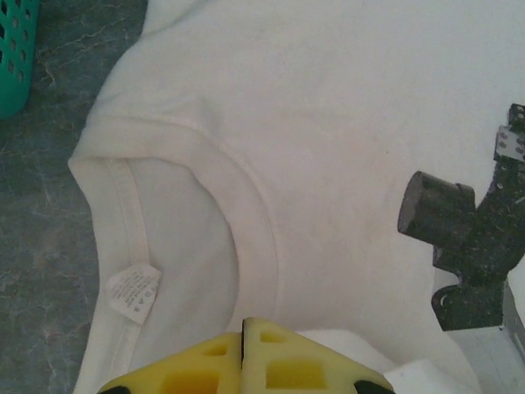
How wide do my fingers need to spread to hold the white label? -> Roughly 2.7cm
